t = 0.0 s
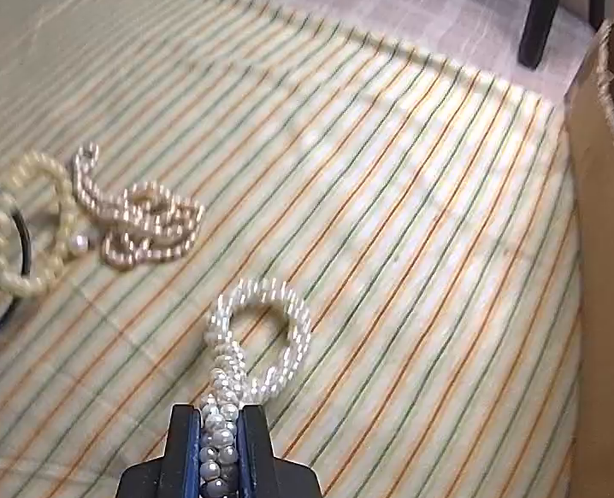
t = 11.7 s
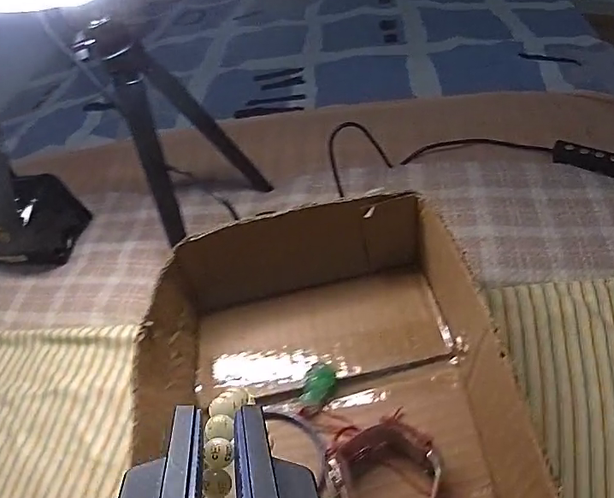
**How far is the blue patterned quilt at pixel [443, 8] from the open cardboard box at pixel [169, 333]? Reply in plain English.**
Going straight from the blue patterned quilt at pixel [443, 8] to the open cardboard box at pixel [169, 333] covers 0.656 m.

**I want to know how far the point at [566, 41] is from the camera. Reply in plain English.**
The camera sees the point at [566, 41] at a depth of 0.593 m.

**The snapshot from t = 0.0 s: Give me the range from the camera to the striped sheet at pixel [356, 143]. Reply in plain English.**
Measured from the camera, the striped sheet at pixel [356, 143] is 0.244 m away.

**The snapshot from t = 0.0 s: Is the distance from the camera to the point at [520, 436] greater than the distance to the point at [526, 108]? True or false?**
false

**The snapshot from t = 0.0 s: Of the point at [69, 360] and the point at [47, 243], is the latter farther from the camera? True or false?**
true

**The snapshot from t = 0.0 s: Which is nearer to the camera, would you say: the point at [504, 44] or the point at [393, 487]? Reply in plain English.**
Comparing the point at [504, 44] with the point at [393, 487], the nearer to the camera is the point at [393, 487].

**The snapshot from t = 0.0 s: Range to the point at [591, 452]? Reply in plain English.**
The camera sees the point at [591, 452] at a depth of 0.153 m.

